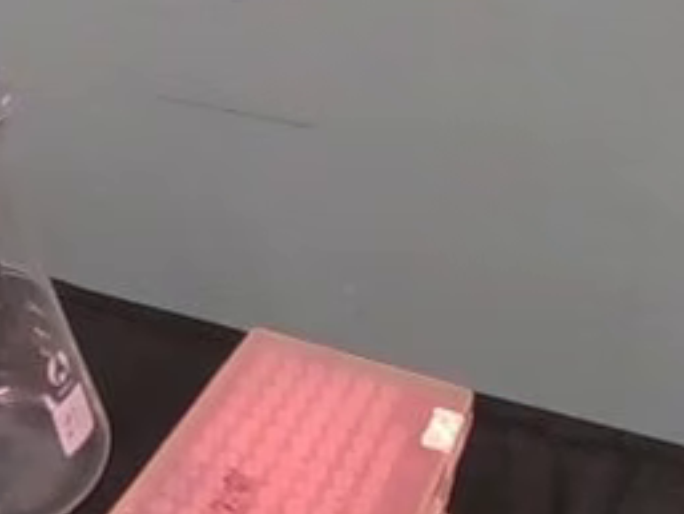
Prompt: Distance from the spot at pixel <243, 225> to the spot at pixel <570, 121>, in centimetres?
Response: Approx. 25.4 centimetres.

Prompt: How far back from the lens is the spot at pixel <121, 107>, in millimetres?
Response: Approx. 765 millimetres.

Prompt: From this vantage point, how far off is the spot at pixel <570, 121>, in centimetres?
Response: Approx. 66.3 centimetres.

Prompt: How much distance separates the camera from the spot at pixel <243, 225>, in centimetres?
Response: Approx. 78.4 centimetres.

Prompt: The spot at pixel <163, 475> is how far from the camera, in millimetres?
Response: Approx. 314 millimetres.

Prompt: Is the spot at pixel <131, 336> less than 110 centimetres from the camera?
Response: Yes.

